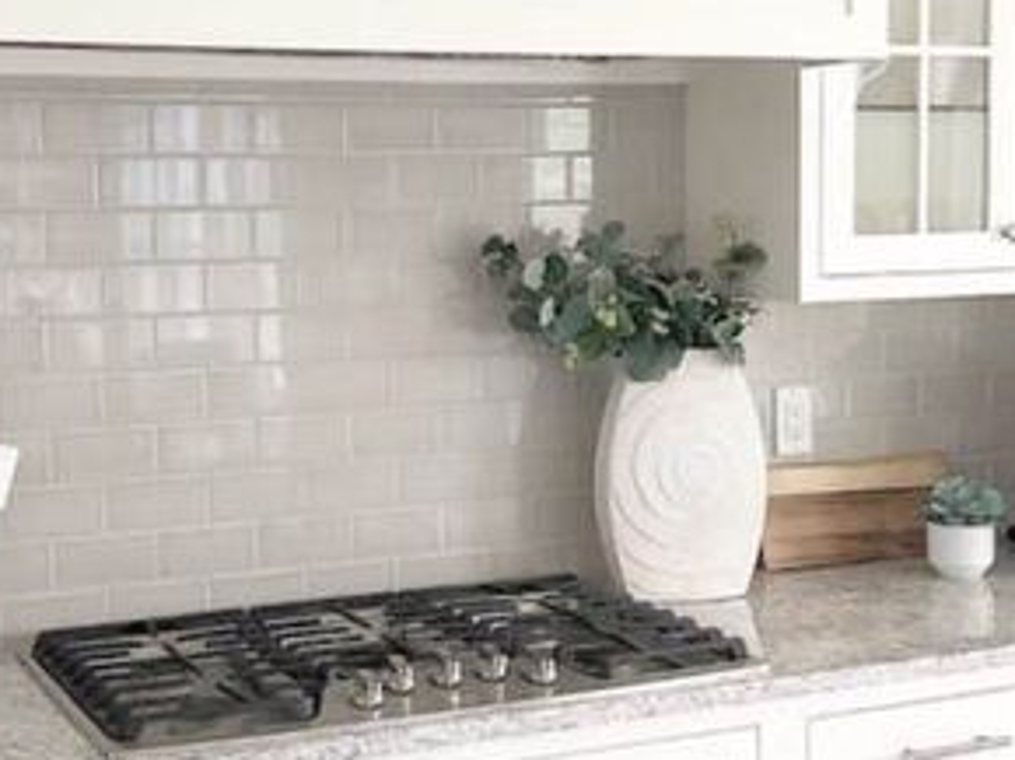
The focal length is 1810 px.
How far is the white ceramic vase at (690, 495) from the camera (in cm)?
282.4
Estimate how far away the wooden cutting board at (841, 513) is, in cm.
307.4
